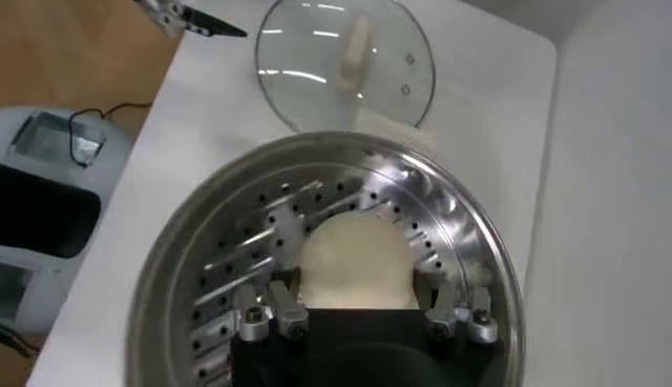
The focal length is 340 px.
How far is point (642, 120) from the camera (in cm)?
42.5
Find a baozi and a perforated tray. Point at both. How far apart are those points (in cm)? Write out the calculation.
Baozi: pixel (357, 258), depth ≈ 22.3 cm
Perforated tray: pixel (233, 269), depth ≈ 30.9 cm
Gap in the image plane ≈ 11.0 cm
Depth gap = 30.9 - 22.3 = 8.6 cm
Total distance = sqrt(gap in the image plane^2 + depth gap^2) = sqrt(11.0^2 + 8.6^2) = 14.0 cm
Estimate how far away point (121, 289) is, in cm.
41.9
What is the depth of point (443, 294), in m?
0.17
